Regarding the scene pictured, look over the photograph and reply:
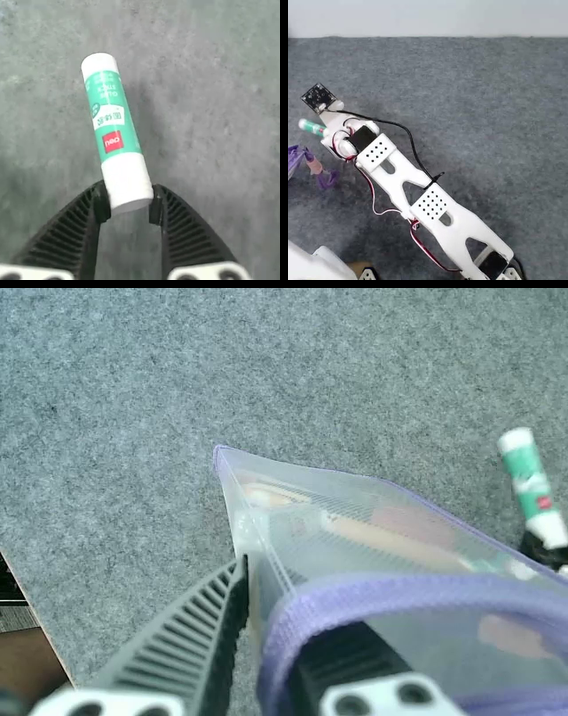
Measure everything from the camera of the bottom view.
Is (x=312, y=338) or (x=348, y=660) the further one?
(x=312, y=338)

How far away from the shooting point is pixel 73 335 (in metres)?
0.31

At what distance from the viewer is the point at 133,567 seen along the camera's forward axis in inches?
11.03

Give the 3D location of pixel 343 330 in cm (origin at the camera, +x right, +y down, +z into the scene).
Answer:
(4.8, -13.6, 31.9)

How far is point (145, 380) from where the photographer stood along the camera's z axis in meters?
0.30

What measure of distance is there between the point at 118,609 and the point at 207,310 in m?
0.23

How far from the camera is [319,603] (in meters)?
0.10

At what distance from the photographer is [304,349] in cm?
31.5

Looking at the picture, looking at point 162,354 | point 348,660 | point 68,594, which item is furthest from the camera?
point 162,354

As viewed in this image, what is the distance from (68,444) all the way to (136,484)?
5.7 cm

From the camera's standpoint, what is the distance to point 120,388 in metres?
0.30

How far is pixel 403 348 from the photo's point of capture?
320mm

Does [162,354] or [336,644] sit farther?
[162,354]

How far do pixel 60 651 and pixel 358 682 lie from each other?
0.26m

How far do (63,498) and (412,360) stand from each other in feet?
0.93

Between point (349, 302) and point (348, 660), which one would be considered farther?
point (349, 302)

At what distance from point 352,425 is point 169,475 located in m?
0.14

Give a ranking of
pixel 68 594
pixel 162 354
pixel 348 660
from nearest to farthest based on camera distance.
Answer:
pixel 348 660 → pixel 68 594 → pixel 162 354

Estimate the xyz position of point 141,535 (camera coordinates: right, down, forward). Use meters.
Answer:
(-0.100, 0.023, 0.284)

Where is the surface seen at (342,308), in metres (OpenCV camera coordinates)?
(0.048, -0.154, 0.322)

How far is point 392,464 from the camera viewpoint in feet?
1.00

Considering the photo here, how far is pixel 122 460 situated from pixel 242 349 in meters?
0.12

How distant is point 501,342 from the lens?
1.070 feet
